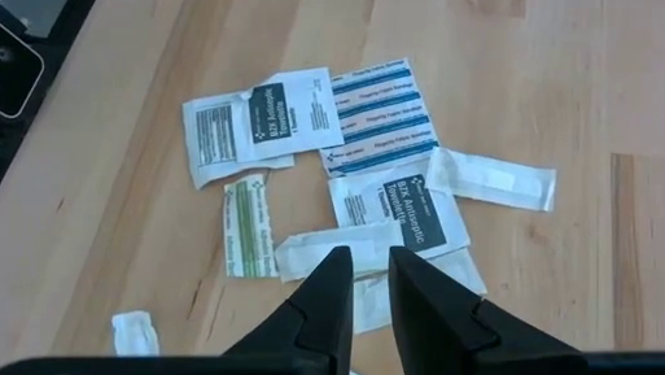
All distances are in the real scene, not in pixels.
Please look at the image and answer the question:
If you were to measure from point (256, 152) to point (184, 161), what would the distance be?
4.0cm

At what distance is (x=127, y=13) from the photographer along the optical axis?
0.275 metres

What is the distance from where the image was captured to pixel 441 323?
0.224ft

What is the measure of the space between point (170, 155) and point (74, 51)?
108 mm

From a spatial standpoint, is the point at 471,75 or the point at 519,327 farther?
the point at 471,75

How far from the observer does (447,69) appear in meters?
0.231

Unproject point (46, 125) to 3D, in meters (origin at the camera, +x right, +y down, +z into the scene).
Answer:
(-0.166, -0.036, 0.247)

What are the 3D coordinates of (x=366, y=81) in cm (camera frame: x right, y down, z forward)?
(1.9, -5.8, 23.3)

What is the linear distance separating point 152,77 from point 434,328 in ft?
0.776

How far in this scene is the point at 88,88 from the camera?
10.01 inches

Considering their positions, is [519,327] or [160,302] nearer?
[519,327]

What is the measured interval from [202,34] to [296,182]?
11.9 cm

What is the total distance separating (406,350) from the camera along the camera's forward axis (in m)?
0.089

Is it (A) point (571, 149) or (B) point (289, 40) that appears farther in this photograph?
(B) point (289, 40)

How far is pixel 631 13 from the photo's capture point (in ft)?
0.757

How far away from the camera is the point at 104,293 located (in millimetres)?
204

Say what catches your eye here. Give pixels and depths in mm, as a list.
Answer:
- scattered small white printed packets (249, 129): 226 mm

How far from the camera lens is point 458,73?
22.9 centimetres
